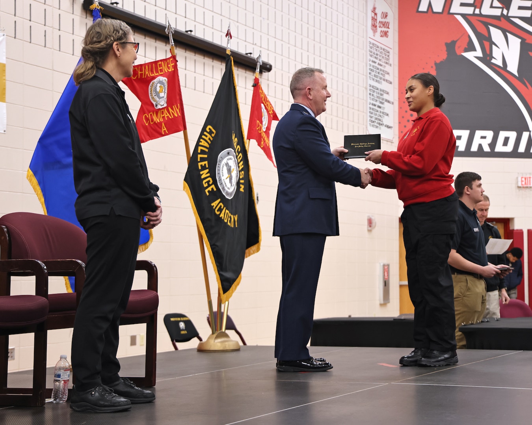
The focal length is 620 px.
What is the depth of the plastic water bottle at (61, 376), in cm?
250.2
